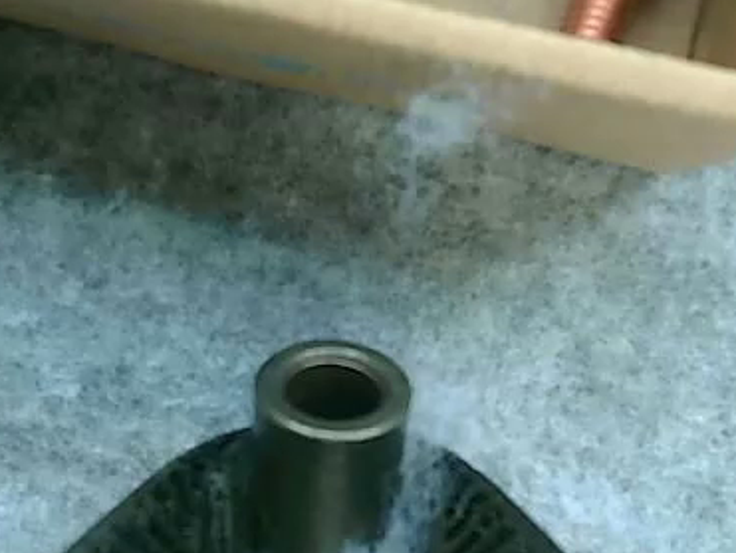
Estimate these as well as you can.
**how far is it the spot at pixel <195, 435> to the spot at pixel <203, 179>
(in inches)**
approx. 1.7 inches

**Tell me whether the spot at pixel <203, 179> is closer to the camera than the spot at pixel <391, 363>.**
nope

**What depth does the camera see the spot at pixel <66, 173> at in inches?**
approx. 5.8 inches

